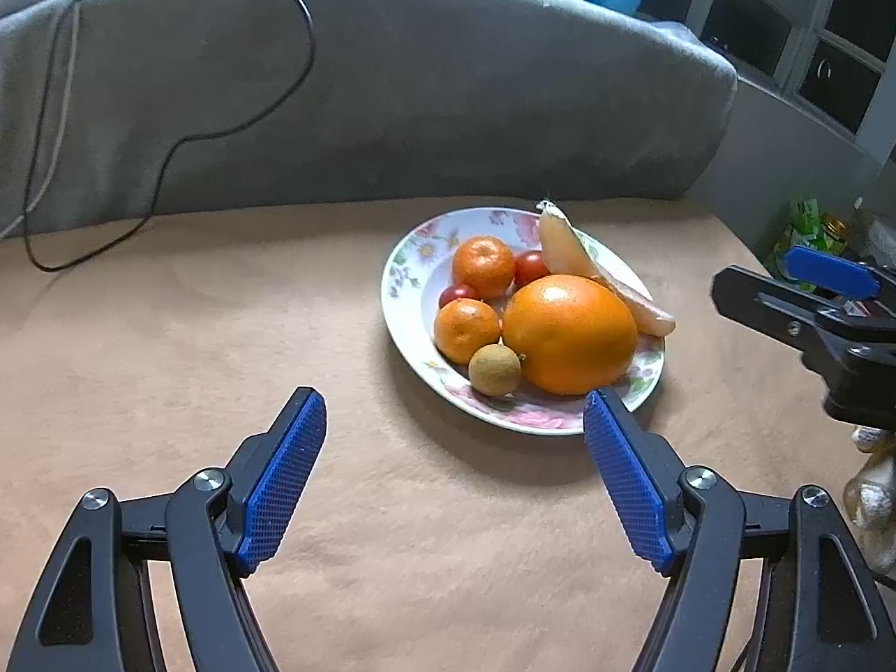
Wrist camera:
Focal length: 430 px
### Would a ruler show the small brown round fruit at (496, 368) as wider than 40 mm?
no

### How far is the small brown round fruit at (496, 368) from where the picture was taken? In mm, please.
approximately 201 mm

### What's nearer the camera in this picture, the grey blanket at (442, 84) or the long pale peeled banana at (562, 248)?
the long pale peeled banana

